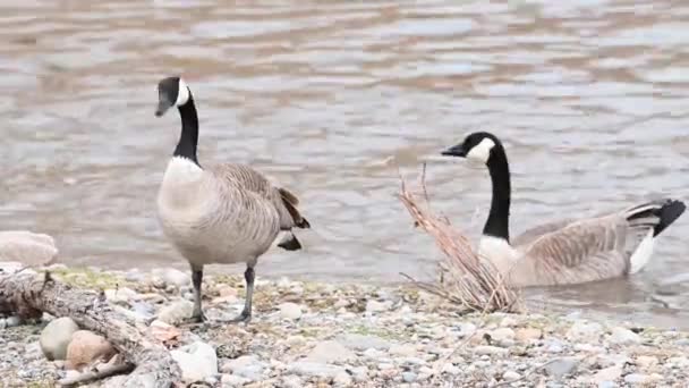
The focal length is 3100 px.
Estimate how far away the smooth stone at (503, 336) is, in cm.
1446.1
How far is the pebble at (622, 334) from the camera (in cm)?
1524.6
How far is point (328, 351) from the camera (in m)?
13.34
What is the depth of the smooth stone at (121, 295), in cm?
1692.2
